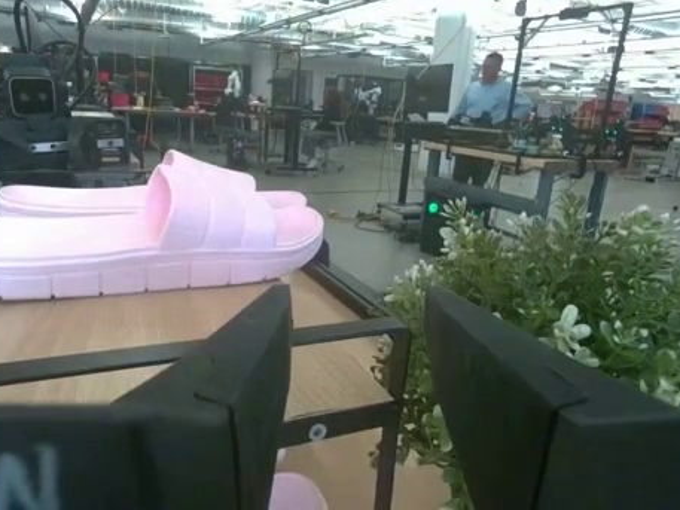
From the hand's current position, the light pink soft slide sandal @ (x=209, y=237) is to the left.
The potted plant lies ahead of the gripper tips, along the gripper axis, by 6.9 cm.
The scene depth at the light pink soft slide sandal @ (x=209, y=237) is 29.9 cm.
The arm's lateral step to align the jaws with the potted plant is 12.0 cm right.
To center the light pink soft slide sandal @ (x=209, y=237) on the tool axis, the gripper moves 7.3 cm left and 4.6 cm down.
